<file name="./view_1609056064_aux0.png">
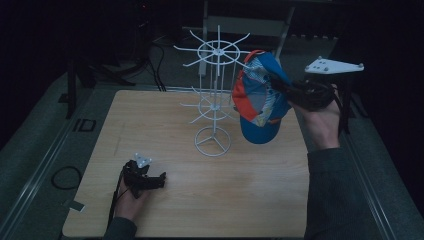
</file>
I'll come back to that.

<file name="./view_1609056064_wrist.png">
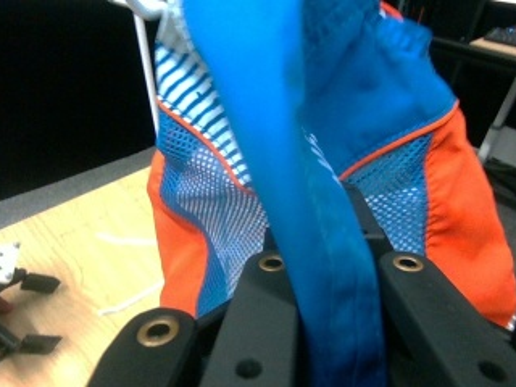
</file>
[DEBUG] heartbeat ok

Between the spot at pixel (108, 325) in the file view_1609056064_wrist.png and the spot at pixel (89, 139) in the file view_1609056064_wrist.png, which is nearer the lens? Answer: The spot at pixel (108, 325) in the file view_1609056064_wrist.png
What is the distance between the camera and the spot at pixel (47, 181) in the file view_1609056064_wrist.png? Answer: 163.3 cm
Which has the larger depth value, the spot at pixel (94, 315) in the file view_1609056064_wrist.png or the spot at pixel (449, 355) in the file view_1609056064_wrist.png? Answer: The spot at pixel (94, 315) in the file view_1609056064_wrist.png
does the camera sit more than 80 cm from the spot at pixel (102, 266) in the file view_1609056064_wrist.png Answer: No
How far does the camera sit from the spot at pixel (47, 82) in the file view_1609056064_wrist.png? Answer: 142.5 cm
